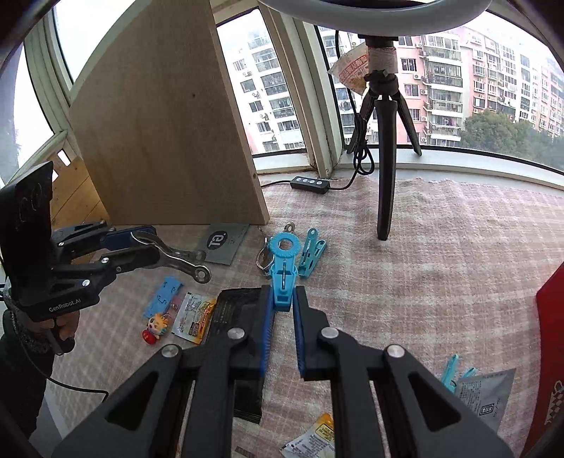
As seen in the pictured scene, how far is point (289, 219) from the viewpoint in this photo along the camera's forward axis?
311 mm

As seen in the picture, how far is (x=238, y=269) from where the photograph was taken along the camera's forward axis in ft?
0.907

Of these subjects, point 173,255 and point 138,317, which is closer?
point 173,255

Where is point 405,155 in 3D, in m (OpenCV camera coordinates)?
(0.209, -0.134, 0.309)

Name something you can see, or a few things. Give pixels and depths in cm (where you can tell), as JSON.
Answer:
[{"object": "black pouch", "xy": [236, 317]}, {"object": "blue plastic clip", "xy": [284, 268], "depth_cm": 12.8}]

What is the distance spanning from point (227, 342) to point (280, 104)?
1.232 ft

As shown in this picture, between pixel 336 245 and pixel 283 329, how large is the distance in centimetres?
11.6

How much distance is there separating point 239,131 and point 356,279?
22.0cm

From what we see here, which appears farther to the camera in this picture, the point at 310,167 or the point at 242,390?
the point at 310,167

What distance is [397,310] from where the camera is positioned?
0.598 feet

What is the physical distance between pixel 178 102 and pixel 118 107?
17.0 cm

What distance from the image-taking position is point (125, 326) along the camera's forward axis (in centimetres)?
26.1

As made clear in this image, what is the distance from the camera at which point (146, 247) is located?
152mm

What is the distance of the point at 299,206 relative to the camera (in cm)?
32.5

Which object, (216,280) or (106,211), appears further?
(106,211)

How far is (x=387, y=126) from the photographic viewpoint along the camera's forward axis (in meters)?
0.187

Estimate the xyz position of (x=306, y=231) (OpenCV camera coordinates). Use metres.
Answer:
(0.031, -0.004, 0.286)

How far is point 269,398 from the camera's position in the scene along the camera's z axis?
160 millimetres
